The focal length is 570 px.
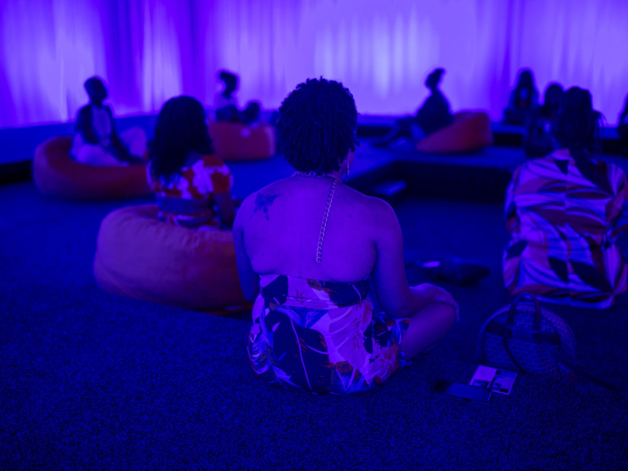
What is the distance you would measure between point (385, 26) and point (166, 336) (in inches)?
325

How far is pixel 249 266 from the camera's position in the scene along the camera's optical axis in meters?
1.63

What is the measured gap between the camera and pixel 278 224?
4.72 ft

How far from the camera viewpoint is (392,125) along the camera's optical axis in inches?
298

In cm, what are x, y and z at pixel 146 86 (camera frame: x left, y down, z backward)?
(265, -236, -896)

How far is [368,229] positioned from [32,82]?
6576mm

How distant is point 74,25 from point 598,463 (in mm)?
7728

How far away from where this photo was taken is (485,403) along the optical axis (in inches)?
61.1

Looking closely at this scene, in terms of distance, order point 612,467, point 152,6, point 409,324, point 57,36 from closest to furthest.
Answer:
point 612,467
point 409,324
point 57,36
point 152,6

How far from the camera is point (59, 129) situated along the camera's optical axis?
6.70 meters

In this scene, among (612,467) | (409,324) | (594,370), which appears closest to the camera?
(612,467)

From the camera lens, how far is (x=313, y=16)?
955 cm

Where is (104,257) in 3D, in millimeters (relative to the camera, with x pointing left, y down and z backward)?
(980, 101, -2652)

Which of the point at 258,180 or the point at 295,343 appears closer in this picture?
the point at 295,343

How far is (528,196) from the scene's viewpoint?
8.42ft

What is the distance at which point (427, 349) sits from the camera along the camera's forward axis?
5.86 ft

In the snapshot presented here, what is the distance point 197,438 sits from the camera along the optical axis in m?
1.43

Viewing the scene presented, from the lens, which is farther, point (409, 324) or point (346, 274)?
point (409, 324)

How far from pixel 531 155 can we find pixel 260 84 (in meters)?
5.86

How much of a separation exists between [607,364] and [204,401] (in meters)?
1.58

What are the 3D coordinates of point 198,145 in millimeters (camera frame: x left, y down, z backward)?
(522, -406, -2570)

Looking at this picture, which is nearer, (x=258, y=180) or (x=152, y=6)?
(x=258, y=180)

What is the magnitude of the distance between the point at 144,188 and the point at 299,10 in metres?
6.03
